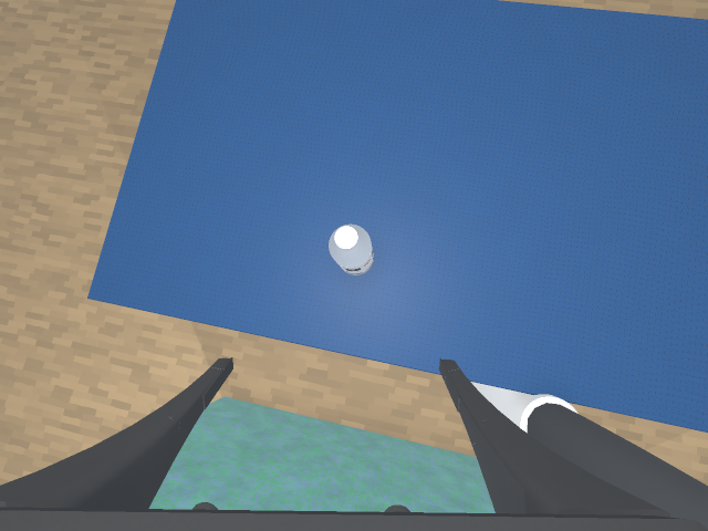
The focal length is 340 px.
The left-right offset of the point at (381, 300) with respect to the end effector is 2 inches to the right.
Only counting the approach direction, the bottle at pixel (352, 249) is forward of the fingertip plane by 12 inches.
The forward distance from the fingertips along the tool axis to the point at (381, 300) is 16 inches.
